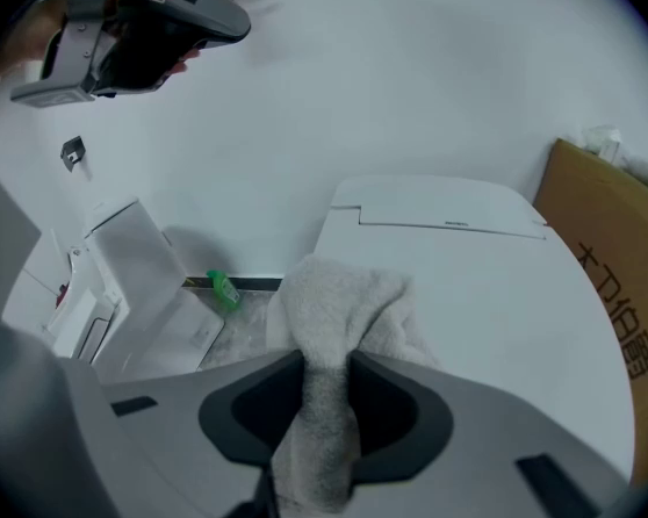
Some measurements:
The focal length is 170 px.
[request] Quick one: depth of the cloth seen at (333, 316)?
[reply] 10.6 centimetres from the camera.
[request] Pixel (415, 113) — depth?
[reply] Around 30.7 centimetres.
[request] I'd like to know how much farther pixel (398, 168) is than pixel (402, 271) from where the camera is.
[reply] Estimated 23.8 centimetres.
[request] How much further from the camera does pixel (210, 235) appear to be than pixel (345, 366)?
[reply] About 55.5 centimetres further away.
[request] i need the depth for pixel (287, 167)
[reply] That's 44.6 centimetres.
[request] What's the straight distance from pixel (210, 235) over to the cloth seen at (333, 316)?
[reply] Around 73.3 centimetres.
[request] For this image, determine the depth of pixel (339, 251).
[reply] Approximately 20.1 centimetres.
